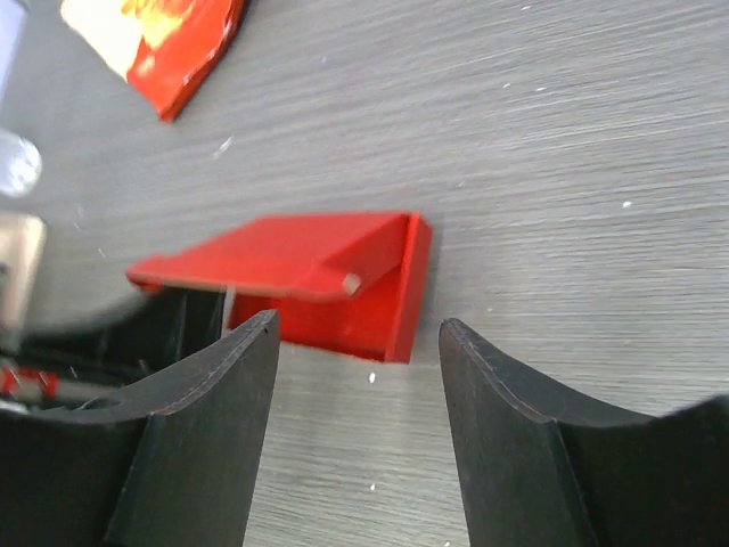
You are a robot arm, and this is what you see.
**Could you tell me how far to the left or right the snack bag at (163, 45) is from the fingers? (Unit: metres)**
left: 0.193 m

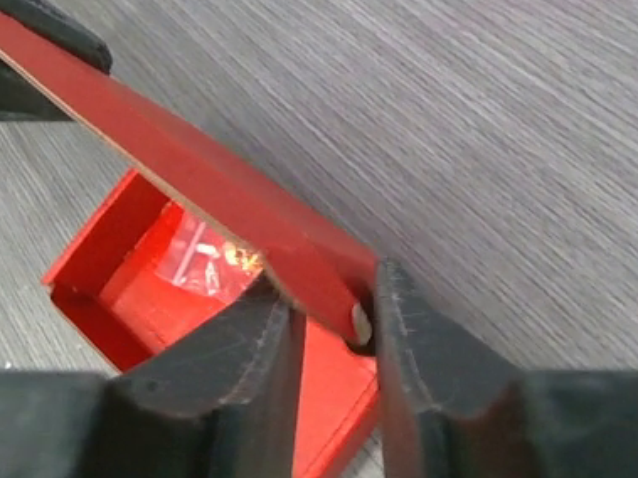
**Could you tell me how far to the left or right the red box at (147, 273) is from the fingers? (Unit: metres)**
left: 0.077 m

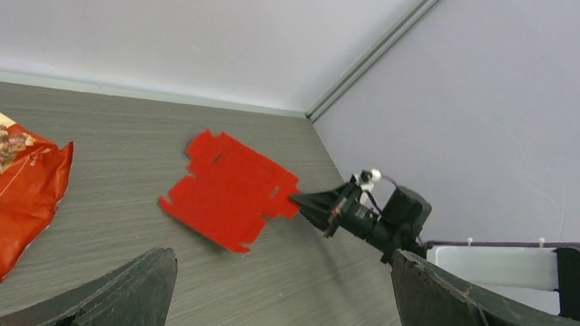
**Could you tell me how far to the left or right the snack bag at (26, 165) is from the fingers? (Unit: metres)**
left: 0.320 m

